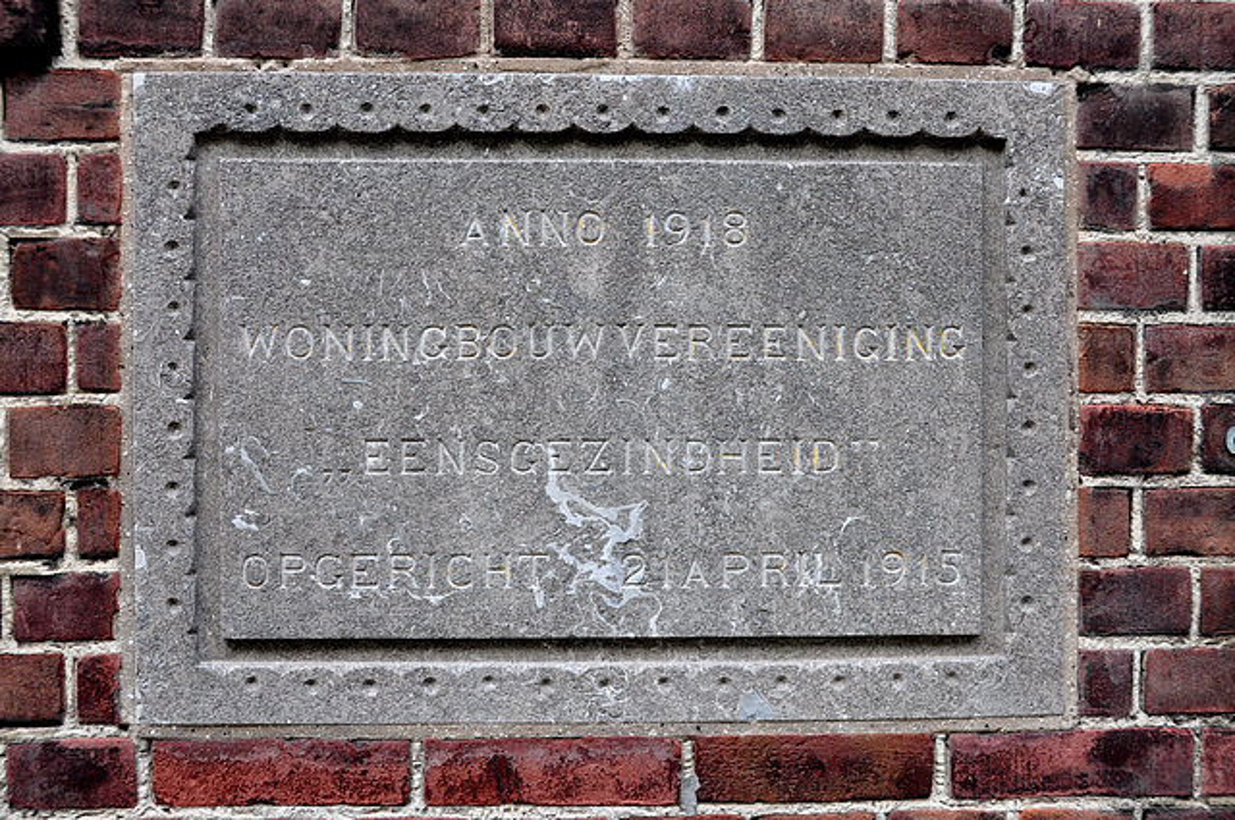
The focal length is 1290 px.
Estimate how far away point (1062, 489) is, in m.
1.062
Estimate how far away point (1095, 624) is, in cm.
106.8
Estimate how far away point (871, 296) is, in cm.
105.9
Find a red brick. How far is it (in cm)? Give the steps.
Pixel: (280, 772)
Opposite edges: (153, 772), (410, 772)
Size in pixels = 410 - 153 = 257 px
Physical size ≈ 21.0 cm
Depth = focal length * physical size / size in pixels = 1290 * 21.0 / 257 = 105.4 cm
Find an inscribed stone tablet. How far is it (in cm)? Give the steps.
Pixel: (597, 400)
Opposite edges: (141, 400), (1060, 400)
Size in pixels = 1060 - 141 = 919 px
Physical size ≈ 75.3 cm
Depth = focal length * physical size / size in pixels = 1290 * 75.3 / 919 = 105.7 cm
